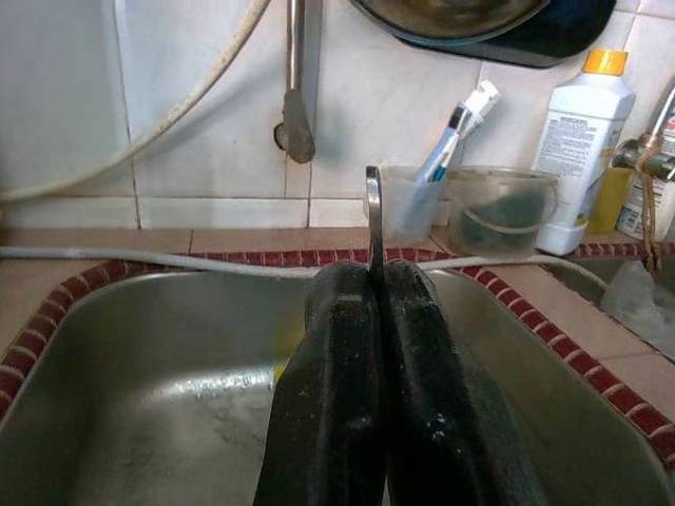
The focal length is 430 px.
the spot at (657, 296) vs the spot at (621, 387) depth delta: 0.28 metres
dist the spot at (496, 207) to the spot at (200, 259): 0.31 metres
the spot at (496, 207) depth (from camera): 0.44 metres
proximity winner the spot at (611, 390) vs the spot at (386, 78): the spot at (611, 390)
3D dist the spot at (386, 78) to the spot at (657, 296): 0.49 metres
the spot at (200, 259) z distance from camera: 0.41 metres
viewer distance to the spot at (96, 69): 0.40 metres
